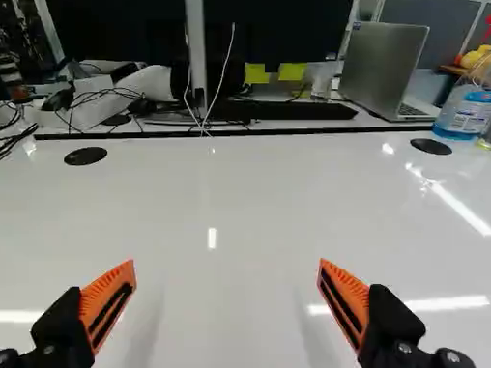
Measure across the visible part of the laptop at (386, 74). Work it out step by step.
Real size ≈ 25.4 cm
Edge pixels: (386, 23), (386, 119)
Size in pixels = 119 - 23 = 96 px
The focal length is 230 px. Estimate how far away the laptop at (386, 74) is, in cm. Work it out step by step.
Depth = focal length · real size / size in pixels = 230 · 25.4 / 96 = 60.9 cm
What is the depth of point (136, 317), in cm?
23.7
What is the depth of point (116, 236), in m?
0.325
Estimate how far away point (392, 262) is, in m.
0.294
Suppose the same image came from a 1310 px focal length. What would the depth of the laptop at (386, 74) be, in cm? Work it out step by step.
Depth = focal length · real size / size in pixels = 1310 · 25.4 / 96 = 346.6 cm
